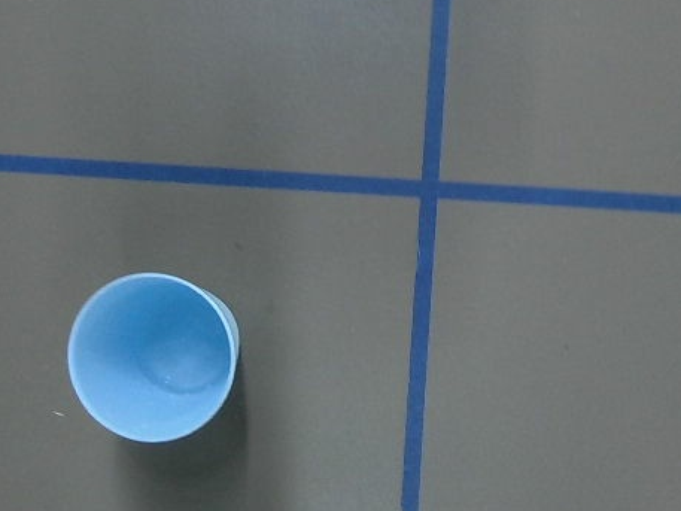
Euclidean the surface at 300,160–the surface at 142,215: 98 mm
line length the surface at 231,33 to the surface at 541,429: 290 mm
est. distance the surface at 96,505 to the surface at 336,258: 201 mm
